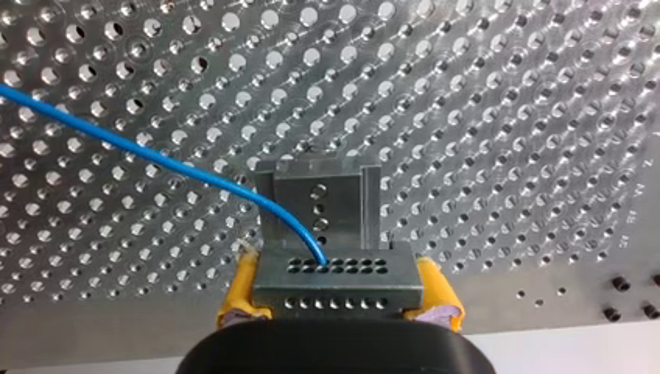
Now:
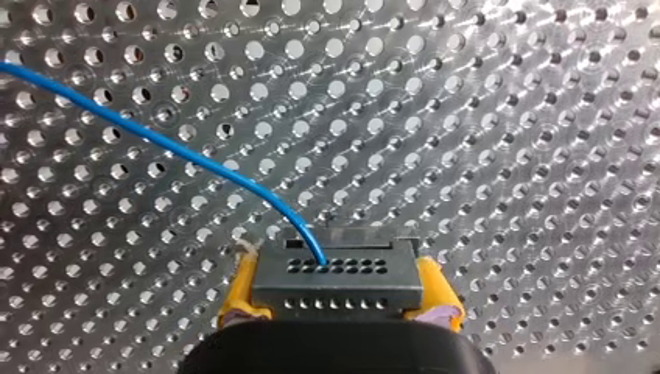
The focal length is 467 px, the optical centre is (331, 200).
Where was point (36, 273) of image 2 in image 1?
[29, 210]
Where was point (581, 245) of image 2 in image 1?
[547, 165]
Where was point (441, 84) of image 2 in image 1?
[413, 9]
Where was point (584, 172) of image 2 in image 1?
[552, 93]
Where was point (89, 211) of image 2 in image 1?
[74, 149]
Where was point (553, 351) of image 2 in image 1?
[519, 264]
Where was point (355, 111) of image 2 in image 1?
[328, 39]
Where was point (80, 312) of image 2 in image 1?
[75, 245]
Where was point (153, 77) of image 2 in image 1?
[123, 11]
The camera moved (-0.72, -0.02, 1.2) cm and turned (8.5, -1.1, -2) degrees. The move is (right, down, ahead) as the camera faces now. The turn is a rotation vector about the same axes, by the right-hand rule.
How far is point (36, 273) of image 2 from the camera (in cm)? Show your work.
In image 1: (29, 210)
Lens distortion: small
Without the rotation = (29, 210) rotated by (-8.5, 1.1, 2) degrees = (37, 269)
Disparity in y = 269 − 273 = -4 px, too small to triangulate
Estimated depth ≈ 27.8 cm
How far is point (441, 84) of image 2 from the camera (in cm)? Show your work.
In image 1: (413, 9)
Lens distortion: small
Without the rotation = (413, 9) rotated by (-8.5, 1.1, 2) degrees = (423, 88)
Disparity in x = 423 − 441 = -18 px
Pixels from centre = 423 − 331 = 92 px
Depth = (focal length × move right − pixels from centre × move ahead) / disparity = (467 × (-0.72) − 92 × 1.2) / (-18) = (-336.24 − 110.4) / (-18) = -446.64 / (-18) = 24.8 cm
